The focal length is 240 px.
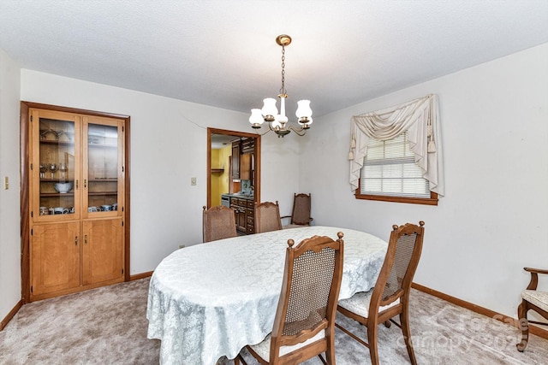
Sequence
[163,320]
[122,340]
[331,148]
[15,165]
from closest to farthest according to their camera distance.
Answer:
1. [163,320]
2. [122,340]
3. [15,165]
4. [331,148]

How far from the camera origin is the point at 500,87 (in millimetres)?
2342

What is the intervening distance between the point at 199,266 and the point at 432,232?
2.71 metres

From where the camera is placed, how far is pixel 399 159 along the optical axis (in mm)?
3207

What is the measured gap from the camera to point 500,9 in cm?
166

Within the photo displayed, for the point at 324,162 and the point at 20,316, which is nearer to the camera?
the point at 20,316

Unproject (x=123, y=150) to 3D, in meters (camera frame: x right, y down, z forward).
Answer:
(-1.96, -0.41, 3.11)

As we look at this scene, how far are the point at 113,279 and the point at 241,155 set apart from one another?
3.59 meters

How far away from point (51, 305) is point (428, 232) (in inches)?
170

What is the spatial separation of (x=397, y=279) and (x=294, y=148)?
346cm

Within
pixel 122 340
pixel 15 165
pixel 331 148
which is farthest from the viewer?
pixel 331 148

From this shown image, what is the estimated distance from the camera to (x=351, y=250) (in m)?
2.00

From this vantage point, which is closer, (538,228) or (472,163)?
(538,228)

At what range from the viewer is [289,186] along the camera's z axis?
4.75 meters

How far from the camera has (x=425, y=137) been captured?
283cm

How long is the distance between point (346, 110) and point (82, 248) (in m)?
4.14

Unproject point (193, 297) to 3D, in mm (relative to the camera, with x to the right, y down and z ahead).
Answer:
(-413, 597, 1229)

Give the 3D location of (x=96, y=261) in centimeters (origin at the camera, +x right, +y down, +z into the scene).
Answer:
(-220, 99, 295)

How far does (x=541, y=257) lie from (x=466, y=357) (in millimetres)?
1160

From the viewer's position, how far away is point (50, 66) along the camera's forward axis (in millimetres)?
2496

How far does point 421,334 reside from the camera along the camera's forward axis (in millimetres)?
2088

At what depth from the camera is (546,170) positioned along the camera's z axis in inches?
82.6

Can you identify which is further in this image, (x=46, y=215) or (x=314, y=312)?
(x=46, y=215)
